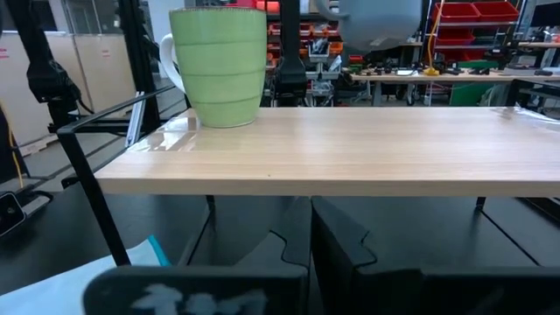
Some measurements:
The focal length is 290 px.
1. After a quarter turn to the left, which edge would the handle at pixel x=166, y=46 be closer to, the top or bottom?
bottom
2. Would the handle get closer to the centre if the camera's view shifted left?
yes
